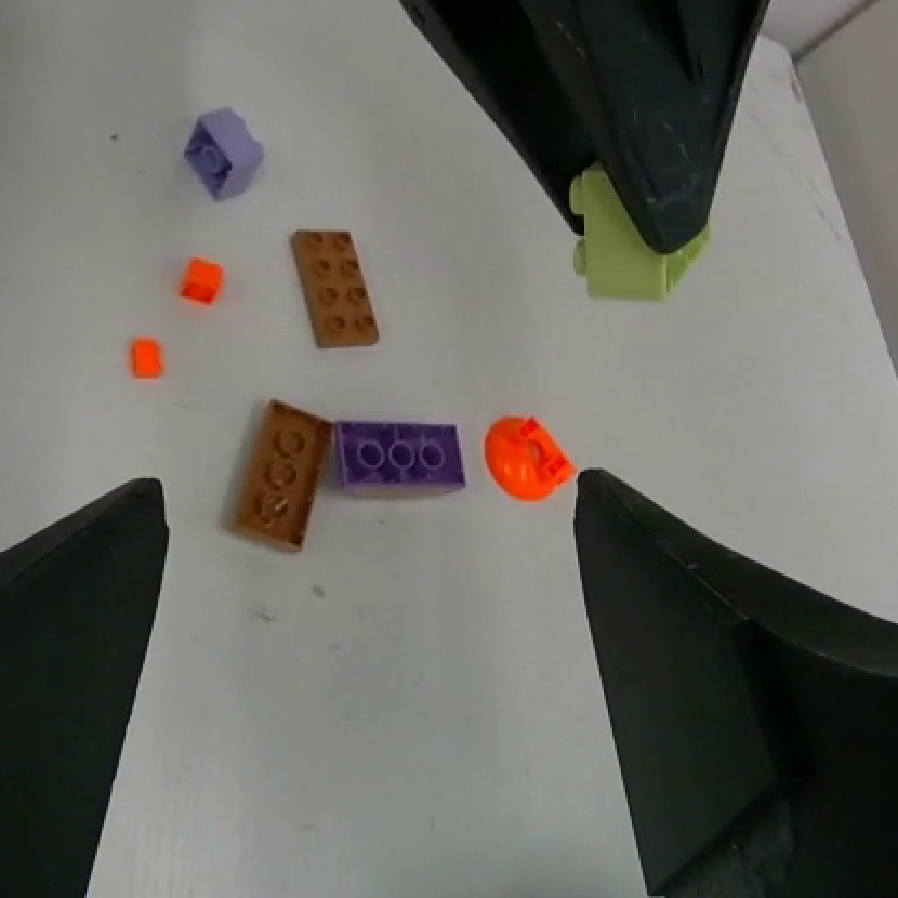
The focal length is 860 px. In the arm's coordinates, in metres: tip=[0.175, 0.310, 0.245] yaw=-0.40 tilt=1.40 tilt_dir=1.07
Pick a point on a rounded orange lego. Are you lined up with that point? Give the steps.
Rounded orange lego: pixel (529, 464)
Spot straight below the gripper: (108, 688)
Error right in the image ≈ 0.193 m
Error up in the image ≈ 0.123 m
Image right, in the arm's axes = (cos(yaw), sin(yaw)) = (cos(-0.40), sin(-0.40)) = (0.921, -0.389)
Image up, in the arm's axes = (-sin(yaw), cos(yaw)) = (0.389, 0.921)
Move = error right · image right + error up · image up = 0.193 · (0.921, -0.389) + 0.123 · (0.389, 0.921) = (0.226, 0.038) m
New position = tip + move = (0.175, 0.310) + (0.226, 0.038) = (0.401, 0.348) m
Distance to move = √(0.226² + 0.038²) = 0.229 m
Lined up (within 0.02 m)? 0.229 ≥ 0.02, so no
